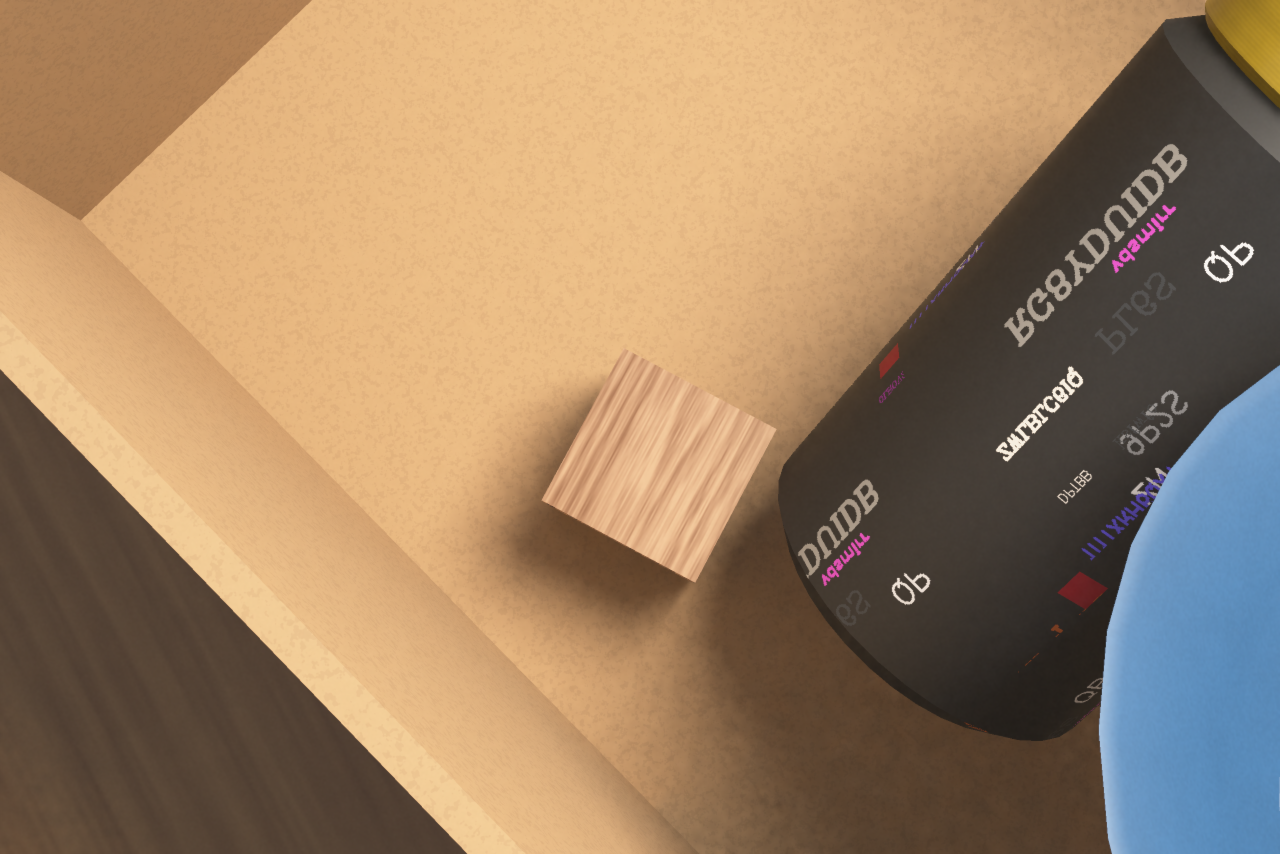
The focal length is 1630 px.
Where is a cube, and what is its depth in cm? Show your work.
Location: (659, 465)
Edge pixels: (582, 424), (735, 506)
Size in pixels = √((735 − 582)² + (506 − 424)²) = 174 px
Physical size ≈ 3.7 cm
Depth = focal length × physical size ÷ size in pixels = 1630 × 3.7 ÷ 174 = 34.7 cm
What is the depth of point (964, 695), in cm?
31.3
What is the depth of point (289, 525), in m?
0.276
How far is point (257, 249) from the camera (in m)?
0.392
